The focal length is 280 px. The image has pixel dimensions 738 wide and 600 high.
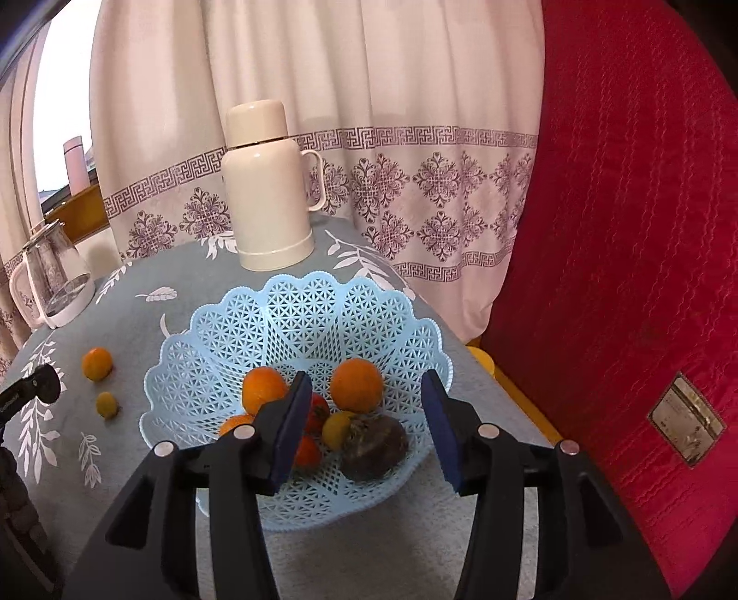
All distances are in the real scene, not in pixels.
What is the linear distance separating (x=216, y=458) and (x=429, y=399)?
0.264 feet

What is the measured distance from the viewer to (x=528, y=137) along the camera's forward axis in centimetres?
72.8

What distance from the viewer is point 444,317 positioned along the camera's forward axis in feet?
3.095

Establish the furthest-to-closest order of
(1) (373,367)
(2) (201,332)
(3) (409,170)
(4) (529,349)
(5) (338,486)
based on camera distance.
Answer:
(4) (529,349), (3) (409,170), (2) (201,332), (1) (373,367), (5) (338,486)

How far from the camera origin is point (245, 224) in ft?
1.199

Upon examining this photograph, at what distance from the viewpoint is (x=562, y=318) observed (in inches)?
30.88

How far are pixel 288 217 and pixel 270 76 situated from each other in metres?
0.376

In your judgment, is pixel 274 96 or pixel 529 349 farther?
pixel 529 349

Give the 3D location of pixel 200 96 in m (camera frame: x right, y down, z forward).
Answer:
(-0.341, -0.428, 0.389)

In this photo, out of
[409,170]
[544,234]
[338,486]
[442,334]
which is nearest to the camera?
[338,486]

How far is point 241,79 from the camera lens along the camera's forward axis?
0.420 meters

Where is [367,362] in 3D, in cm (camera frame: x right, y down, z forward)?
(0.0, 4.0, 19.3)

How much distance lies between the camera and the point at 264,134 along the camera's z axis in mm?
310

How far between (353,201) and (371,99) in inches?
10.58

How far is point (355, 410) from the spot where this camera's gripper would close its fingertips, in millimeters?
62

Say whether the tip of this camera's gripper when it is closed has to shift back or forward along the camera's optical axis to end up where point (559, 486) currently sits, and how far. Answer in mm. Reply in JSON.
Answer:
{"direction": "back", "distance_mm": 79}

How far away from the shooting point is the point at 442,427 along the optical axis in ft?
0.288

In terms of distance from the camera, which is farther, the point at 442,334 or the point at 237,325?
the point at 442,334

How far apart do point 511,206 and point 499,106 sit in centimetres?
35.8

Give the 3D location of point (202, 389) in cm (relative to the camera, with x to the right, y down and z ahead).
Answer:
(-13.2, 6.9, 19.4)

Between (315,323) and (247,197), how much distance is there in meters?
0.215

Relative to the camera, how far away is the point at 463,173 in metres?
0.697

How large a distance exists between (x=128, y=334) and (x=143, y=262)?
27.5 cm

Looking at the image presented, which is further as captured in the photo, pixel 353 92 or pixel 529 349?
pixel 529 349

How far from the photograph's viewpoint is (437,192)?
69.0 cm

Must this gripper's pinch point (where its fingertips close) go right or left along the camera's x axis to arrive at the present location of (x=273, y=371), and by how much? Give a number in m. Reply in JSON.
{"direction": "left", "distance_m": 0.067}

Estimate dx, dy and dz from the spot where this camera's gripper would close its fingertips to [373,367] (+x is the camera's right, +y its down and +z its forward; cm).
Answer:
(0.3, 0.6, 6.1)
